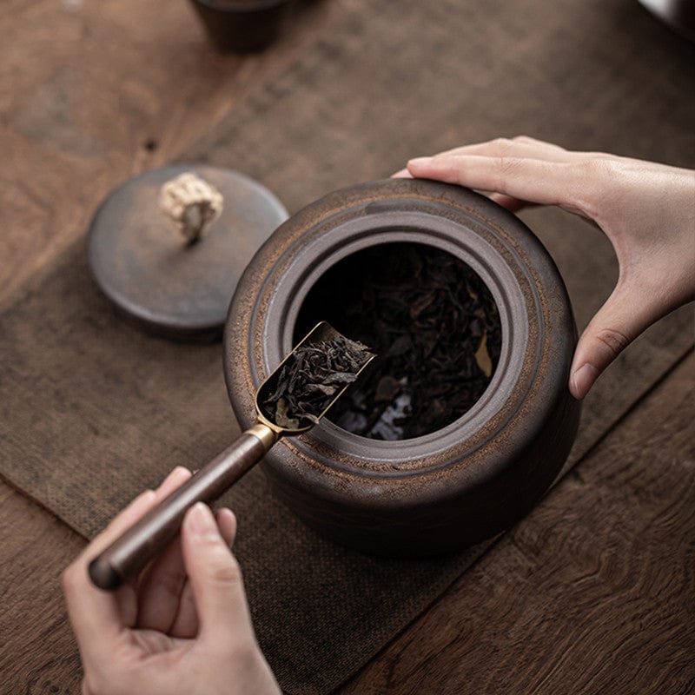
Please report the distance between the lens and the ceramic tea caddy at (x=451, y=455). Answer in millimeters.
Depth: 500 millimeters.
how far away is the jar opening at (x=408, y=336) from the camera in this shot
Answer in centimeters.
That's 60.2 centimeters.
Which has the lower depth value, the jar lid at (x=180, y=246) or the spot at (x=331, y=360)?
Pretty sure it's the spot at (x=331, y=360).
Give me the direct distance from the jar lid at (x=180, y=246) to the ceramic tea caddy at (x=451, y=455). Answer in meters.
It comes to 0.226 meters.
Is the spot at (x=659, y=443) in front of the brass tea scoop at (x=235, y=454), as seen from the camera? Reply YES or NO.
NO
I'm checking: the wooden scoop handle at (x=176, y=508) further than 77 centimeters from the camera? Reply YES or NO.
NO
